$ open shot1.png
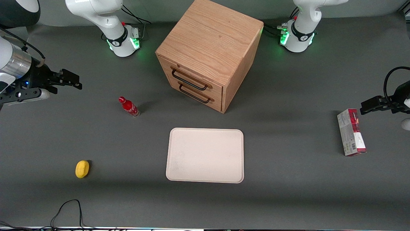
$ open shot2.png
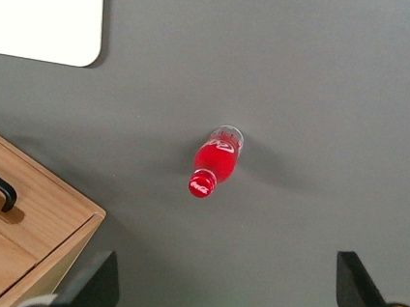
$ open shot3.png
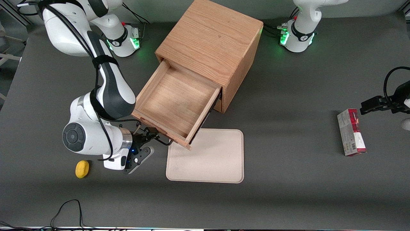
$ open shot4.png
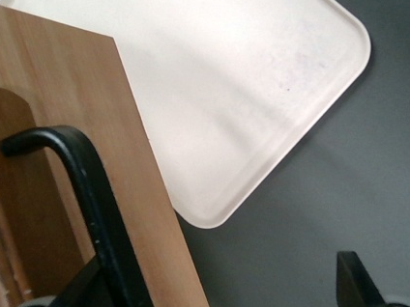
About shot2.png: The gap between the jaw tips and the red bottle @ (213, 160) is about 12.2in.
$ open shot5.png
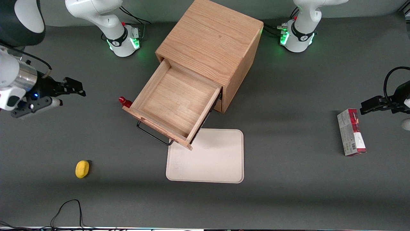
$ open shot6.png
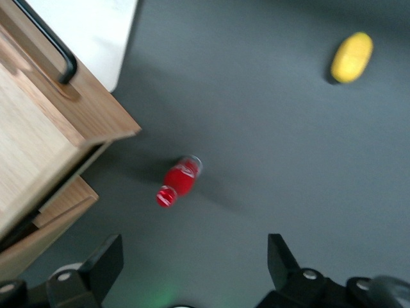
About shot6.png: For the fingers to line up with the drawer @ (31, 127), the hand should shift 6.8in to the left.
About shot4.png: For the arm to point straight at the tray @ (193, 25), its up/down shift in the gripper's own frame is 5.3in up.
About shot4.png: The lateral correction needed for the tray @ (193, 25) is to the left.
